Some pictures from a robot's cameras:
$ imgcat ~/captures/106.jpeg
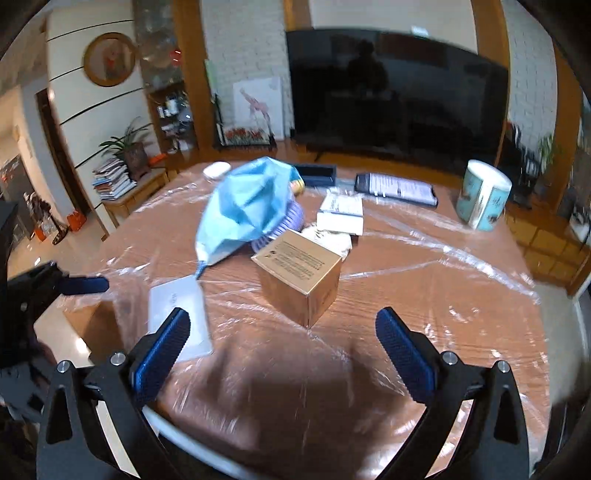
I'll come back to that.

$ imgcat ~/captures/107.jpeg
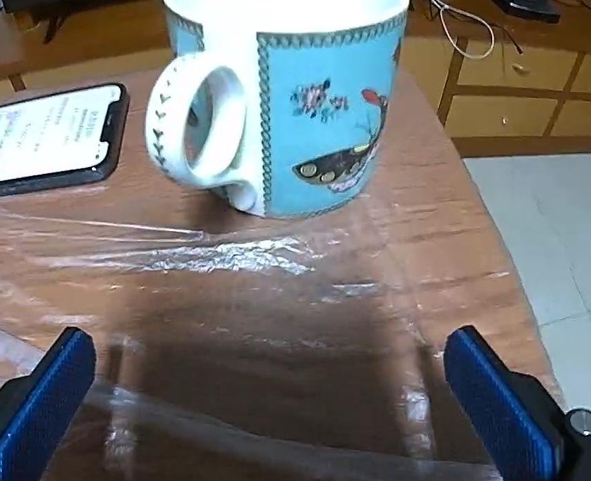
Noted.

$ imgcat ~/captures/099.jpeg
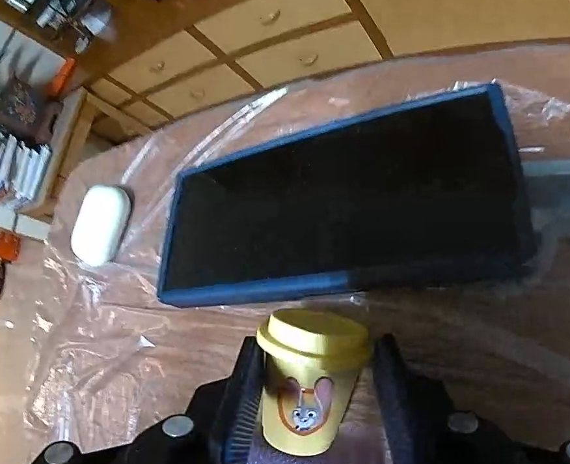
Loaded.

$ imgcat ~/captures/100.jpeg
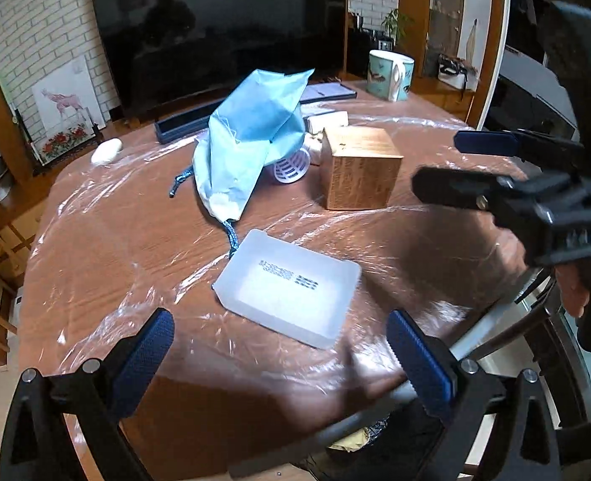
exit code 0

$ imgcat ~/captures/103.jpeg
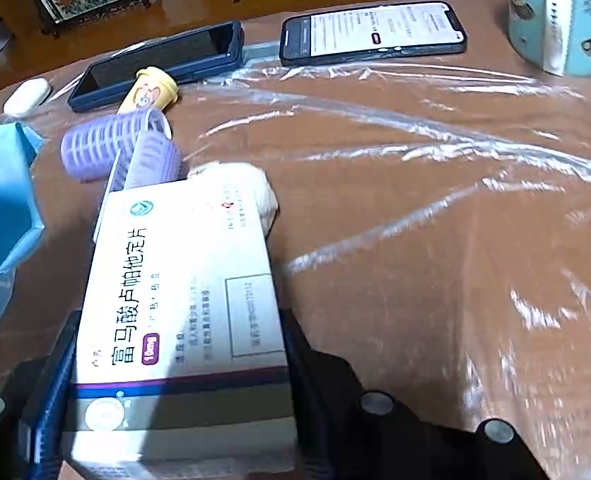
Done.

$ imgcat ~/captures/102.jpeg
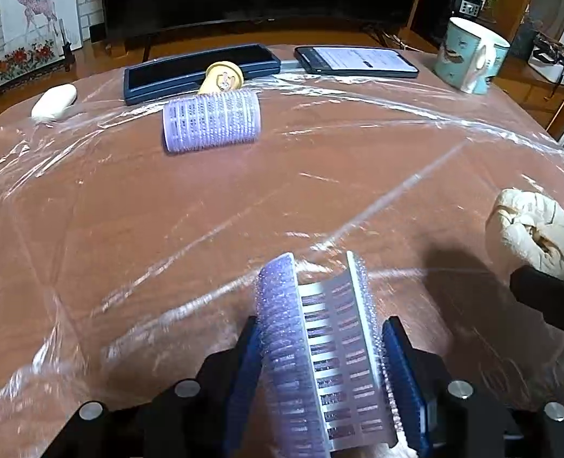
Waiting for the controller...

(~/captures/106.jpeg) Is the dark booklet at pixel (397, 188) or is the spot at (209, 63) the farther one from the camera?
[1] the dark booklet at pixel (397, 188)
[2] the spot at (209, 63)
2

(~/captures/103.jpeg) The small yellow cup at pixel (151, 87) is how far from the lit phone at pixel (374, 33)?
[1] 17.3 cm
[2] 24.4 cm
1

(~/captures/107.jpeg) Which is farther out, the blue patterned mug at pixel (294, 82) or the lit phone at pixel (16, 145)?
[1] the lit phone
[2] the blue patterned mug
1

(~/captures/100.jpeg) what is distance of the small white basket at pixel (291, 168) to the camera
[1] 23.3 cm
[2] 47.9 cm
1

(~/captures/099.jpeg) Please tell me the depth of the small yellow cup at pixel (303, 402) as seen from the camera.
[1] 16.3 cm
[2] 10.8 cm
2

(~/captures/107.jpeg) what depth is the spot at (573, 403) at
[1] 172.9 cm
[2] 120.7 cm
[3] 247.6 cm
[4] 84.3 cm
4

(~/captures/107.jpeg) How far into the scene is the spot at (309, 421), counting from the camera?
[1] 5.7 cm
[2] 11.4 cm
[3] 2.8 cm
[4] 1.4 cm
2

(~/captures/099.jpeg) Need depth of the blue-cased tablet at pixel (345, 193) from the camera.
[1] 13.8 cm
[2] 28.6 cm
1

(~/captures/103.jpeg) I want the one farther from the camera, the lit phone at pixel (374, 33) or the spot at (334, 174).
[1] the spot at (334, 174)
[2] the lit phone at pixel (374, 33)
2

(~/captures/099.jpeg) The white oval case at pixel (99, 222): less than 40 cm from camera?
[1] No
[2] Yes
2

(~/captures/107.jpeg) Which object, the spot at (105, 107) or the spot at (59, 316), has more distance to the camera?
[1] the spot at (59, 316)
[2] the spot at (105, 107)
2

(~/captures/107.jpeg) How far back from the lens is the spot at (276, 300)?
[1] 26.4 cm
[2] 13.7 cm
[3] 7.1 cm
2

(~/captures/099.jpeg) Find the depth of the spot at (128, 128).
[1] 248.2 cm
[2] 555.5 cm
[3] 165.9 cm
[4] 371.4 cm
3

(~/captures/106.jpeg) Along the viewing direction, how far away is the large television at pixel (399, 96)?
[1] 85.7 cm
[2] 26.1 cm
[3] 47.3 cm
1

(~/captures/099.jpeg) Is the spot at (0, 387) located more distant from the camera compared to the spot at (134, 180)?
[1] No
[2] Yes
2

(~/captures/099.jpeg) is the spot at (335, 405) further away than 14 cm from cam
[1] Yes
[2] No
2

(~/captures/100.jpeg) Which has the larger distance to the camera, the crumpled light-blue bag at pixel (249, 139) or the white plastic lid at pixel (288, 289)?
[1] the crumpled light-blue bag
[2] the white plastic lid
1

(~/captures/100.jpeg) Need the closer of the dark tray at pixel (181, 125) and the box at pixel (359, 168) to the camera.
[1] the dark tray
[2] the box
2

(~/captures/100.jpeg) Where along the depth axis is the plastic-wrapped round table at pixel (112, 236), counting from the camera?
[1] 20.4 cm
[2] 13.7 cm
1

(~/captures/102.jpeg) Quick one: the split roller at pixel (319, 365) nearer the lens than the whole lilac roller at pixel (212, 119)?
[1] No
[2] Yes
2

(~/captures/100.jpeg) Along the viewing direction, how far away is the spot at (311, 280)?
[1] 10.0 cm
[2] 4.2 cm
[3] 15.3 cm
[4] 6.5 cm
3

